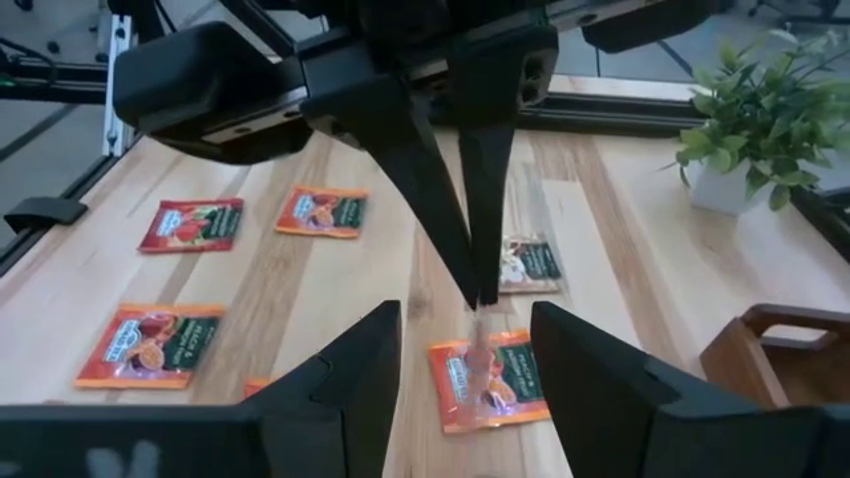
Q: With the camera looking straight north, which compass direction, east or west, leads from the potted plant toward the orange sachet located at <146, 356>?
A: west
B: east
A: A
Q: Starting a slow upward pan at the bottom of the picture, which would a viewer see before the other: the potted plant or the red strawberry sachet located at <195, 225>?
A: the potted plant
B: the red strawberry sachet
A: B
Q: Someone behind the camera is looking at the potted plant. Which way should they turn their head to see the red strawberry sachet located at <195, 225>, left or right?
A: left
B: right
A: A
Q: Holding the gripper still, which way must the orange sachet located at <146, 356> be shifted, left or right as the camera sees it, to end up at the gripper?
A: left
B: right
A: B
